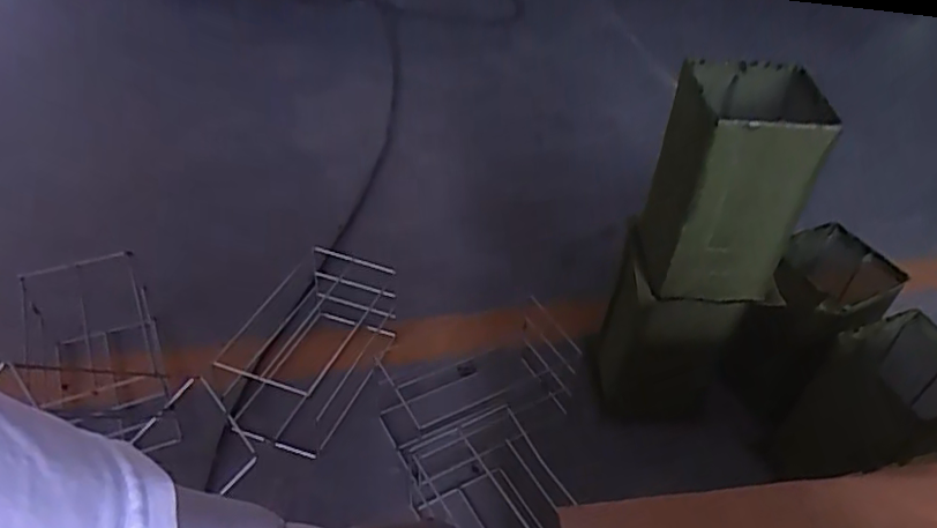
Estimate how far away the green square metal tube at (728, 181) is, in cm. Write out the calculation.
Endpoints: (771, 62), (705, 300)
True size ≈ 29.7 cm
Size in the image = √((771 − 705)² + (300 − 62)²) = 247 px
Focal length ≈ 680 px
Depth = focal length × true size / size in the image = 680 × 29.7 / 247 = 81.8 cm
